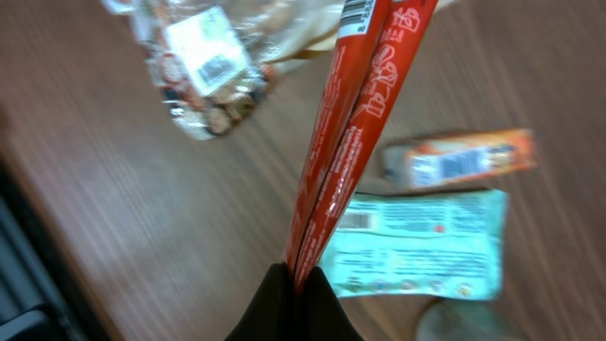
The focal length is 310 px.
To place the barcode @ (218,69) at the teal pack @ (415,245), which direction across the image would it travel, left or right?
Answer: right
The teal pack @ (415,245) doesn't move. Which direction in the frame, up or down, does the barcode @ (218,69) have to travel to reach it?
Answer: down
Does the width of the barcode @ (218,69) exceed 34 millimetres?
Answer: No
